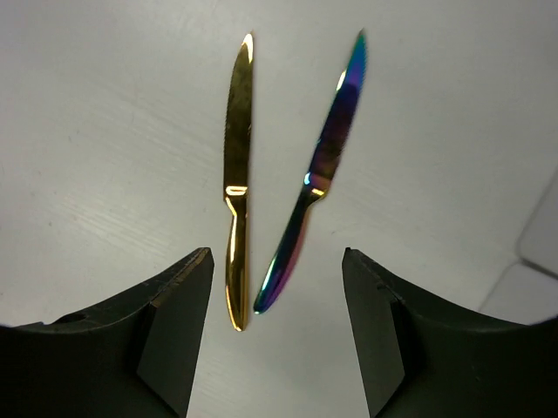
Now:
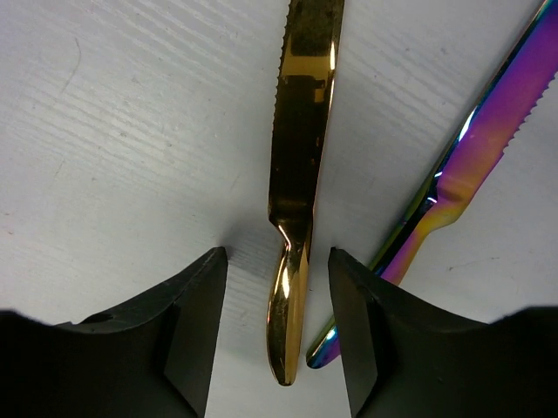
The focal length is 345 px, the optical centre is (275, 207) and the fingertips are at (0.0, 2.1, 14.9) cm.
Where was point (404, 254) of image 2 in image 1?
[301, 225]
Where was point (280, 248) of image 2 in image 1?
[230, 222]
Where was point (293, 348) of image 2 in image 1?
[245, 299]
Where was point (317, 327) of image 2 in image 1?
[259, 282]
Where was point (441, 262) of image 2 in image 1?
[325, 228]
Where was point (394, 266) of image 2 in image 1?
[297, 235]
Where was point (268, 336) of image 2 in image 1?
[228, 291]
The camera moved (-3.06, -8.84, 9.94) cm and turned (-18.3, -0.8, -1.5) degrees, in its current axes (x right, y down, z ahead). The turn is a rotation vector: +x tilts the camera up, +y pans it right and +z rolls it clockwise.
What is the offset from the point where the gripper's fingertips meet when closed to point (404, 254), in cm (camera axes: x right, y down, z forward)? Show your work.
Same point in image 1: (301, 225)
Lens distortion: small
Without the rotation = (301, 225) rotated by (18.3, 0.8, 1.5) degrees = (308, 113)
Disparity in y = 113 - 254 = -141 px
Pixels from centre = 113 - 207 = -94 px
Depth = (focal length * move down - pixels from centre * move ahead) / disparity = (345 * (-8.84) - (-94) * 9.94) / (-141) = (-3049.8 - (-934.36)) / (-141) = -2115.44 / (-141) = 15.0 cm
Right of the camera = (x - centre x) * depth / focal length = (404 - 275) * 15.0 / 345 = 5.6 cm
Down from the camera = (y - centre y) * depth / focal length = (254 - 207) * 15.0 / 345 = 2.0 cm
Offset = (right, down, depth) - fingertips = (5.6, 2.0, 15.0) - (0.0, 2.1, 14.9) = (5.6, -0.1, 0.1) cm
Between the fingers? no
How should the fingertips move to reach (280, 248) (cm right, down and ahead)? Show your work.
Same point in image 1: (230, 222)
Lens distortion: small
Without the rotation = (230, 222) rotated by (18.3, 0.8, 1.5) degrees = (234, 108)
Disparity in y = 108 - 248 = -140 px
Pixels from centre = 108 - 207 = -99 px
Depth = (focal length * move down - pixels from centre * move ahead) / disparity = (345 * (-8.84) - (-99) * 9.94) / (-140) = (-3049.8 - (-984.06)) / (-140) = -2065.74 / (-140) = 14.8 cm
Right of the camera = (x - centre x) * depth / focal length = (280 - 275) * 14.8 / 345 = 0.2 cm
Down from the camera = (y - centre y) * depth / focal length = (248 - 207) * 14.8 / 345 = 1.8 cm
Offset = (right, down, depth) - fingertips = (0.2, 1.8, 14.8) - (0.0, 2.1, 14.9) = (0.2, -0.3, -0.1) cm
Between the fingers? yes
